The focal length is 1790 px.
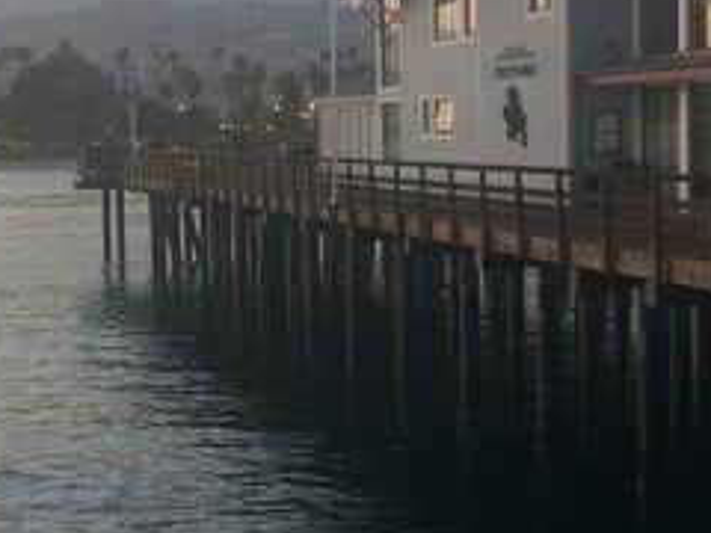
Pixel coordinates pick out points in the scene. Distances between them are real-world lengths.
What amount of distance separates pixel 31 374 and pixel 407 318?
908 centimetres

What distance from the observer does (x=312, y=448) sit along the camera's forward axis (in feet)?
88.5

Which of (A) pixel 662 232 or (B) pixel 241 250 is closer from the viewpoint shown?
(A) pixel 662 232

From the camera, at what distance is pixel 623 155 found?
34198 millimetres

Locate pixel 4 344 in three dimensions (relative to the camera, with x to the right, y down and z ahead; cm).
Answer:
(-800, 179, 4147)

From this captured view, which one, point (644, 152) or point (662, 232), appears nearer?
point (662, 232)

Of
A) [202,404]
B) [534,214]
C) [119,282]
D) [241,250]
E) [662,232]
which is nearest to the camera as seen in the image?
[662,232]

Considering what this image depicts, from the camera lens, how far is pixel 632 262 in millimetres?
20276

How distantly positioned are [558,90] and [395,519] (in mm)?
14887

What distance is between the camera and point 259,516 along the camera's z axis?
74.0 ft

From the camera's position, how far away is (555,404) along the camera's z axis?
24.4 metres

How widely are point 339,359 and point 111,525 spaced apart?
13.8 metres

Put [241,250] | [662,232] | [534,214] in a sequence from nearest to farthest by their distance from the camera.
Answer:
[662,232] < [534,214] < [241,250]

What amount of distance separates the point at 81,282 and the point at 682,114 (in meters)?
29.5

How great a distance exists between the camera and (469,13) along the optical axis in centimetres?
4134

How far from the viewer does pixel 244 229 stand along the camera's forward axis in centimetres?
4659

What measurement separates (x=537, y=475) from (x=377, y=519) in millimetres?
2671

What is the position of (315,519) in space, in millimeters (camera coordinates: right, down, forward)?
(-487, 3135, 22256)

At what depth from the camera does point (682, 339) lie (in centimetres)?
2360

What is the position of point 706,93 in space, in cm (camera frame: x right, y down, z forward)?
(625, -309, 3143)

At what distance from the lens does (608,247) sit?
67.9ft

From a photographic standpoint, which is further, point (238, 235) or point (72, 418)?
point (238, 235)

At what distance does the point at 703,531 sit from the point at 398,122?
3085 cm
